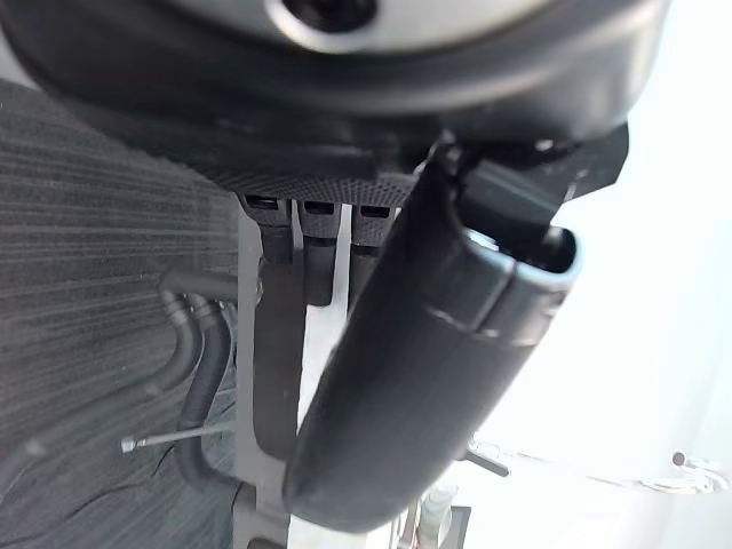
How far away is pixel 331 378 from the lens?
0.248ft

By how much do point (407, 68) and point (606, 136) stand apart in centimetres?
3.4

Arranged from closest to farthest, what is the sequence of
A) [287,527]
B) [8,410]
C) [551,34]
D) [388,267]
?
1. [551,34]
2. [388,267]
3. [287,527]
4. [8,410]

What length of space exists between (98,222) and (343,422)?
0.922 meters

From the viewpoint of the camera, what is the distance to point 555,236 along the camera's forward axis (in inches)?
2.37

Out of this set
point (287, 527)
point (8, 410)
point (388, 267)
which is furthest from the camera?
point (8, 410)

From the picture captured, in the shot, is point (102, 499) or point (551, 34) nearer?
point (551, 34)

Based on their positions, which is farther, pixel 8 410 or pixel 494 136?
pixel 8 410

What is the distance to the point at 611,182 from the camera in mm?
59

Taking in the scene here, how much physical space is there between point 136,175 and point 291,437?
2.911 ft

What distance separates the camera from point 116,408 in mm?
834

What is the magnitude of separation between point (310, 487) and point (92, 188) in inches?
36.01

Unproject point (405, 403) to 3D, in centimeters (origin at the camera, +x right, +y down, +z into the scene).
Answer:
(0.4, 2.2, 6.7)

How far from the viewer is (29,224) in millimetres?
636

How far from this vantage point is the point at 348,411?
0.072 meters

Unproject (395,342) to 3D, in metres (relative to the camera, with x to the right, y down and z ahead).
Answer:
(0.002, 0.010, 0.064)

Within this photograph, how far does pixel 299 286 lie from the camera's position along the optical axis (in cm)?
15.8

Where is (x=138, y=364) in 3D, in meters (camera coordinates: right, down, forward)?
(-0.617, 0.192, 0.877)

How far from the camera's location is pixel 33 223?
64.3cm

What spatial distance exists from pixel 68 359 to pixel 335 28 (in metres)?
0.965

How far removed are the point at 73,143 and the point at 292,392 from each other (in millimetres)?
837

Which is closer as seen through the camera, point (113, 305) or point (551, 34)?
point (551, 34)

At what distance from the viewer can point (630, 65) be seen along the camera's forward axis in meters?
0.045
